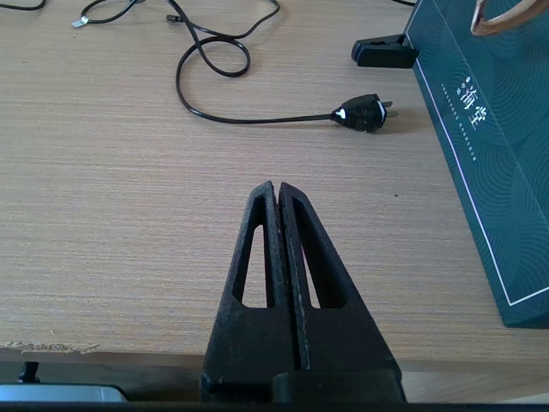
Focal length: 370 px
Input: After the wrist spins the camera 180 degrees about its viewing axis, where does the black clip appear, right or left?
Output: left
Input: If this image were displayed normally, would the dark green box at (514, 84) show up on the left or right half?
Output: right
